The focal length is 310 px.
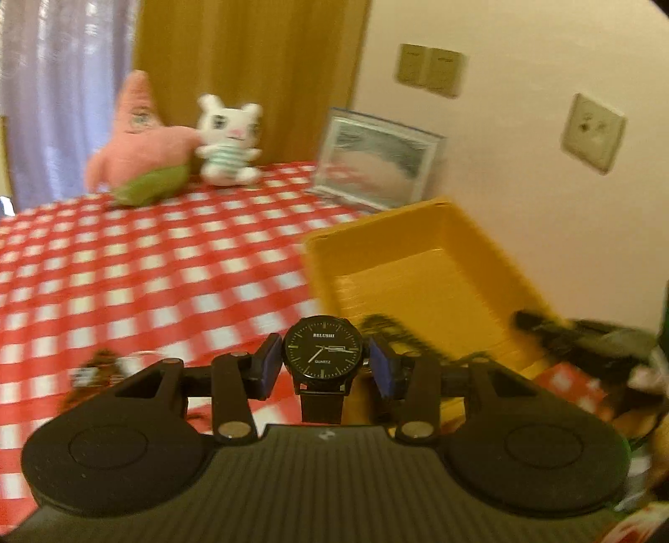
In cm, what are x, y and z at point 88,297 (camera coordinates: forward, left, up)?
(30.3, 29.7, -4.1)

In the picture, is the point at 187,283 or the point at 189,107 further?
the point at 189,107

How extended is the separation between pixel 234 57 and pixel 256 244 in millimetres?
392

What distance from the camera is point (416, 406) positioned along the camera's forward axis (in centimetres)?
6.9

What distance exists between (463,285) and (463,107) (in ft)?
1.033

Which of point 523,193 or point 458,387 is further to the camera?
point 523,193

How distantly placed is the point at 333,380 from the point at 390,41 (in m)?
0.683

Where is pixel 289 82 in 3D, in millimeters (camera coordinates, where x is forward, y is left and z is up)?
(589, 78, 394)

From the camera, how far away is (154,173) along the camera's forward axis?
1.457 feet

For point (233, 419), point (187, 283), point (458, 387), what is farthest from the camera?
point (187, 283)

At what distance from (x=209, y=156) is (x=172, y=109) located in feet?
0.432

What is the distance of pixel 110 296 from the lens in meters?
0.315

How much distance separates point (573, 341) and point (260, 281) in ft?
1.110

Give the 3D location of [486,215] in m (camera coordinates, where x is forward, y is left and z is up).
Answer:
(0.468, -0.268, 0.081)

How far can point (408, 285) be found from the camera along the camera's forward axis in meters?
0.380

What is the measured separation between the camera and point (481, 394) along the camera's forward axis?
0.069 meters

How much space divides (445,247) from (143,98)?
21.67 inches

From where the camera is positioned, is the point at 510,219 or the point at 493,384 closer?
the point at 493,384

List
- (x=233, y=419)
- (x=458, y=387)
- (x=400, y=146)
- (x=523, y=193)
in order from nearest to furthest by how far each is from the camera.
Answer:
(x=233, y=419), (x=458, y=387), (x=523, y=193), (x=400, y=146)

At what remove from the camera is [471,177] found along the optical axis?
476 mm

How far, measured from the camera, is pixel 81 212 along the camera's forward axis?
43.7 cm

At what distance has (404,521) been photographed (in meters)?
0.035

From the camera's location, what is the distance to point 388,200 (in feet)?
1.742
